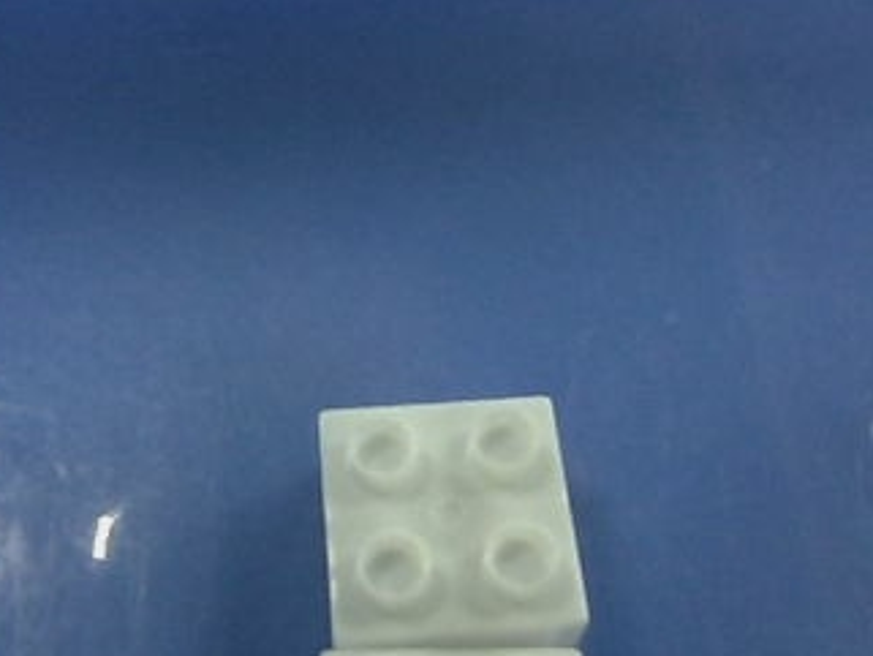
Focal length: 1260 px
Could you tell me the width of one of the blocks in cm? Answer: The physical width of one of the blocks comes out to 3.1cm.
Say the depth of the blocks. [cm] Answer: Relative to the camera, the blocks sit at a depth of 16.0cm.
